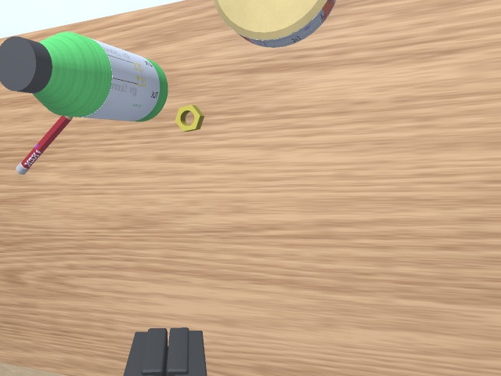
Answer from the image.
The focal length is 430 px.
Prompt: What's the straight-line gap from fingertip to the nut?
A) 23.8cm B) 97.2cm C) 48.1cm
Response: A) 23.8cm

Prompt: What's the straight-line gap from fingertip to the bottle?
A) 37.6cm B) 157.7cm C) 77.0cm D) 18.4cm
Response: D) 18.4cm

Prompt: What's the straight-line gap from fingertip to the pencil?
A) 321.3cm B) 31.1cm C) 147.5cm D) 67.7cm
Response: B) 31.1cm

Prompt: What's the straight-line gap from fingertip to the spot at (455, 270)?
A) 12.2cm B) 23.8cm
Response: B) 23.8cm

